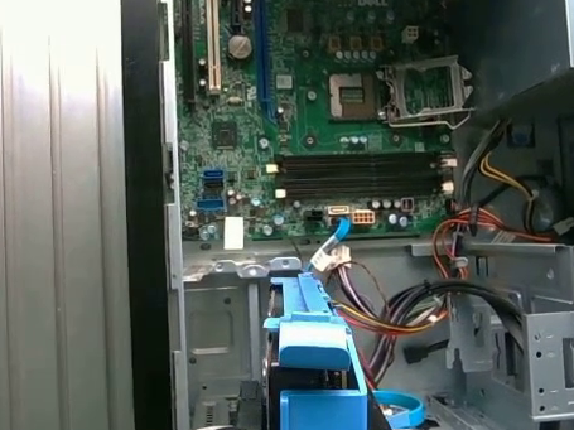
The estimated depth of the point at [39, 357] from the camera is 0.404 metres.
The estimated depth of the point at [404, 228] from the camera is 0.427 metres.
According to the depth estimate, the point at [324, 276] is 0.419 metres from the camera.
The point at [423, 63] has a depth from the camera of 0.421 metres.
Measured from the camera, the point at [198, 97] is 0.409 metres away.
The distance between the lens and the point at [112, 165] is 0.419 metres.
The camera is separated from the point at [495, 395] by 0.388 metres.
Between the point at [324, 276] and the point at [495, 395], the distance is 0.158 metres.
